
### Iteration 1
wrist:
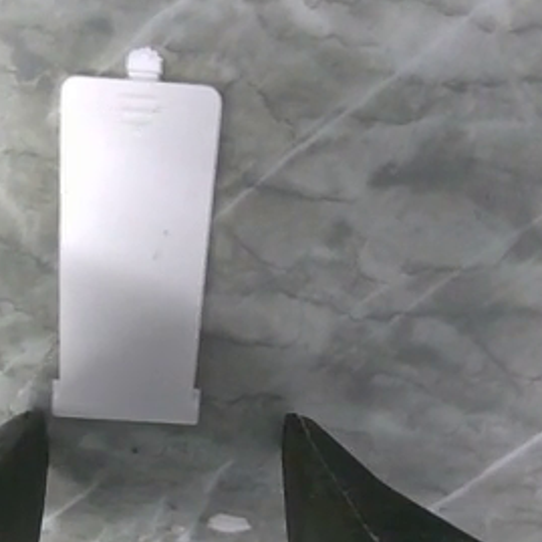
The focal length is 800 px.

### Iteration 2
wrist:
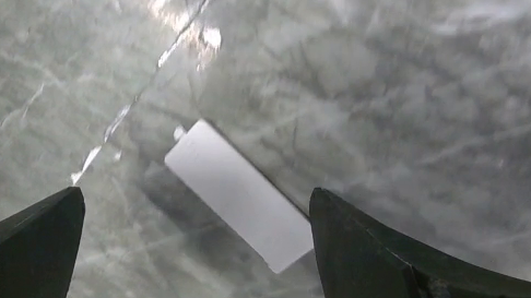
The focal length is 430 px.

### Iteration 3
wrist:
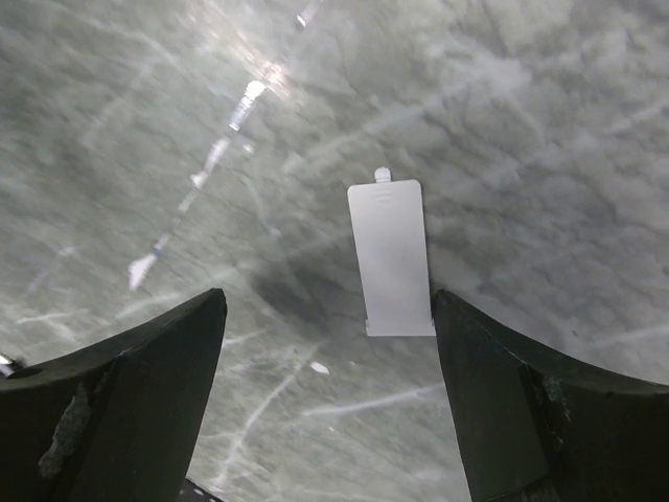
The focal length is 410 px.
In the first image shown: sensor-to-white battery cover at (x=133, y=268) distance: 5 inches
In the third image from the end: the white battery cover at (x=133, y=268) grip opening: 1 inch
